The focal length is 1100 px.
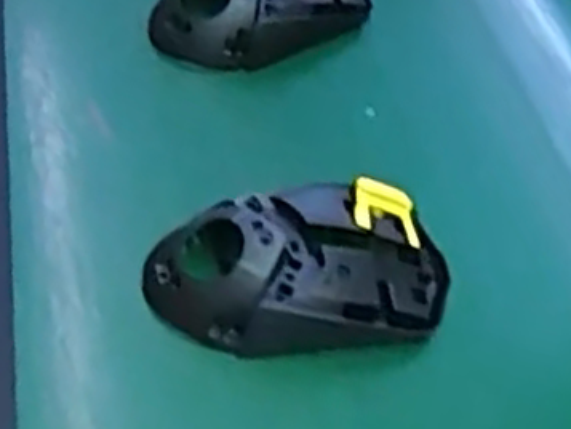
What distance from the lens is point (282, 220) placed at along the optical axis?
0.431 meters

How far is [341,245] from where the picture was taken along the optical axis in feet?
1.400

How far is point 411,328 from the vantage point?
435 millimetres

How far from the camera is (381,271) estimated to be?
434 millimetres

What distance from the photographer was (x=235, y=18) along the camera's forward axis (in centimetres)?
52.3

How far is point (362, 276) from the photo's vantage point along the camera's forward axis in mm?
426

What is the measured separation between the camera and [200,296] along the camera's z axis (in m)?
0.421
